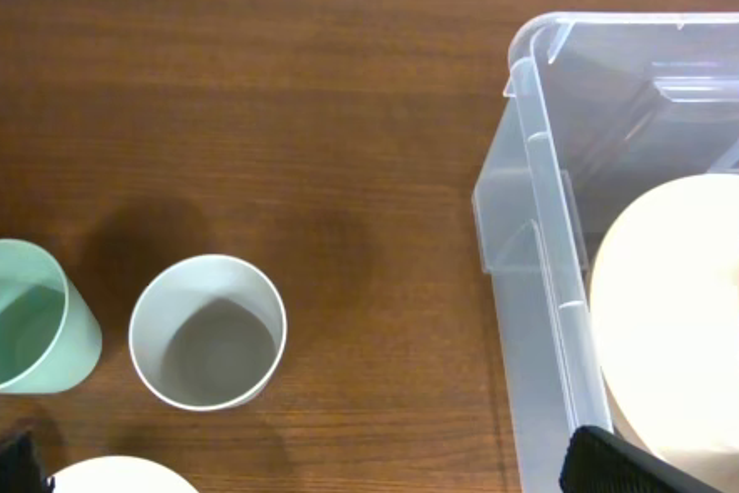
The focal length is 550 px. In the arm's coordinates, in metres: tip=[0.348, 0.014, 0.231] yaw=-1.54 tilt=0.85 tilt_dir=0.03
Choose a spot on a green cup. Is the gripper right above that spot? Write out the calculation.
Green cup: at (5, 331)
Going straight down, the gripper lands at: (305, 481)
Gap right in the picture ≈ -0.184 m
Gap up in the picture ≈ 0.082 m
Picture right, in the arm's axes = (cos(yaw), sin(yaw)) = (cos(-1.54), sin(-1.54)) = (0.031, -1.000)
Picture up, in the arm's axes = (-sin(yaw), cos(yaw)) = (1.000, 0.031)
Move = gap right × picture right + gap up × picture up = -0.184 × (0.031, -1.000) + 0.082 × (1.000, 0.031) = (0.076, 0.187) m
New position = tip + move = (0.348, 0.014) + (0.076, 0.187) = (0.424, 0.201) m
Distance to move = √(0.076² + 0.187²) = 0.202 m
Lined up (within 0.02 m)? 0.202 ≥ 0.02, so no
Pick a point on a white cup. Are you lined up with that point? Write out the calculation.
White cup: at (206, 335)
Going straight down, the gripper lands at: (305, 481)
Gap right in the picture ≈ -0.064 m
Gap up in the picture ≈ 0.087 m
Picture right, in the arm's axes = (cos(yaw), sin(yaw)) = (cos(-1.54), sin(-1.54)) = (0.031, -1.000)
Picture up, in the arm's axes = (-sin(yaw), cos(yaw)) = (1.000, 0.031)
Move = gap right × picture right + gap up × picture up = -0.064 × (0.031, -1.000) + 0.087 × (1.000, 0.031) = (0.085, 0.067) m
New position = tip + move = (0.348, 0.014) + (0.085, 0.067) = (0.433, 0.081) m
Distance to move = √(0.085² + 0.067²) = 0.108 m
Lined up (within 0.02 m)? 0.108 ≥ 0.02, so no
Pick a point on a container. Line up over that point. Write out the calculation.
Container: at (661, 97)
Going straight down, the gripper lands at: (305, 481)
Gap right in the picture ≈ 0.200 m
Gap up in the picture ≈ 0.205 m
Picture right, in the arm's axes = (cos(yaw), sin(yaw)) = (cos(-1.54), sin(-1.54)) = (0.031, -1.000)
Picture up, in the arm's axes = (-sin(yaw), cos(yaw)) = (1.000, 0.031)
Move = gap right × picture right + gap up × picture up = 0.200 × (0.031, -1.000) + 0.205 × (1.000, 0.031) = (0.211, -0.194) m
New position = tip + move = (0.348, 0.014) + (0.211, -0.194) = (0.559, -0.180) m
Distance to move = √(0.211² + (-0.194)²) = 0.287 m
Lined up before the move (within 0.02 m)? 0.287 ≥ 0.02, so no
